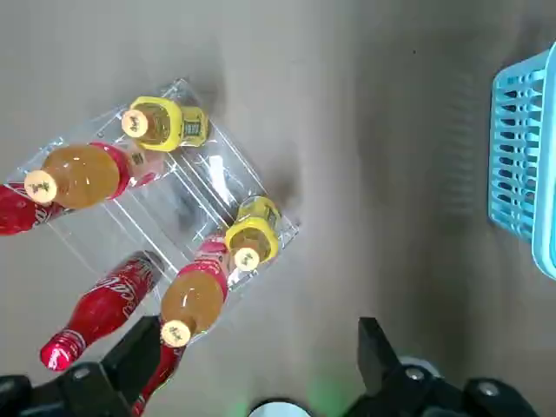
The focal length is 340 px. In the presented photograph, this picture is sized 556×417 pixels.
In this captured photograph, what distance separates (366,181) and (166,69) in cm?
37.5

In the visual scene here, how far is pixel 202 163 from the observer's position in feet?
1.878

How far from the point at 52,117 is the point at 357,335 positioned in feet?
2.188

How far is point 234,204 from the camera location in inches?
23.18

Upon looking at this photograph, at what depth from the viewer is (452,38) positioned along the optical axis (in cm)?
52.0

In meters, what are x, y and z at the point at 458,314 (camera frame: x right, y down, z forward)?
(0.338, 0.192, 0.632)

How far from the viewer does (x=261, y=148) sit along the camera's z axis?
565mm

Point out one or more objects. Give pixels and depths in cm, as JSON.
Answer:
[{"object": "bottle tray", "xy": [201, 187], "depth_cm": 58.3}, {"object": "cola", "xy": [104, 306], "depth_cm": 33.4}]

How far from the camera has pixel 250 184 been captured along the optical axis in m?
0.580

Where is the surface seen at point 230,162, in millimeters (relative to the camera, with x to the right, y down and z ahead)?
(-83, -85, 571)

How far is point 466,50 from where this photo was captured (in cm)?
52.3

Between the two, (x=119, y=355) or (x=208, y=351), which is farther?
(x=208, y=351)

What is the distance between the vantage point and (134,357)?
11.6 centimetres

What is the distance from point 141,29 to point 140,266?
373mm

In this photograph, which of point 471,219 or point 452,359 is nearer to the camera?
point 471,219

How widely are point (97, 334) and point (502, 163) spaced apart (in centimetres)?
59.0

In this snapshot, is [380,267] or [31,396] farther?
[380,267]

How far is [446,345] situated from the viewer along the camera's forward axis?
2.127 feet
